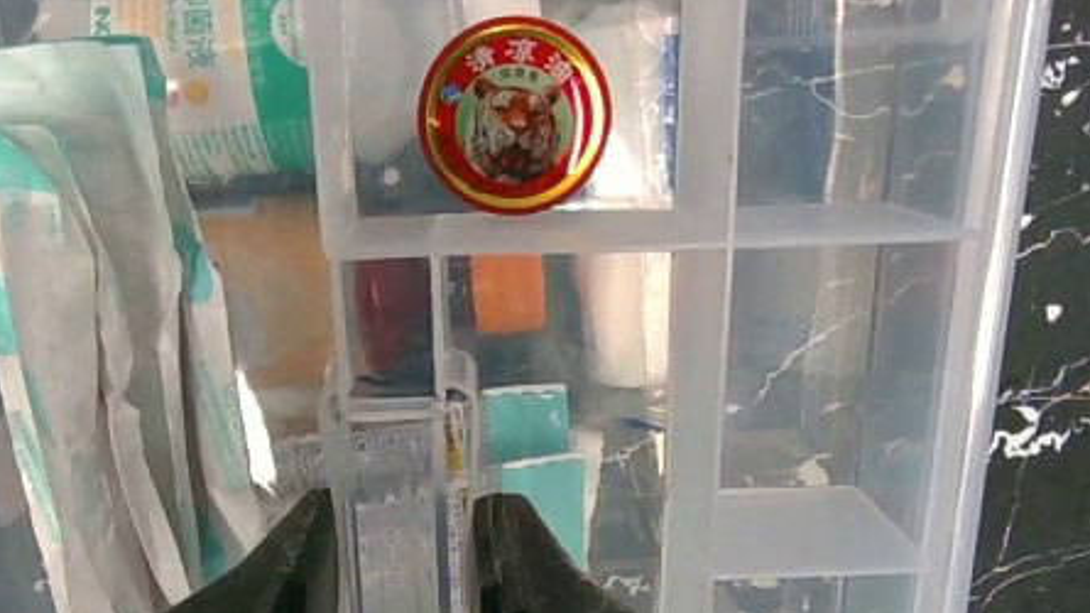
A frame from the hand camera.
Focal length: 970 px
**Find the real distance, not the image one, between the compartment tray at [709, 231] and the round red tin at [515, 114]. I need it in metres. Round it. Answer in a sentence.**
The compartment tray and the round red tin sit about 0.03 metres from each other.

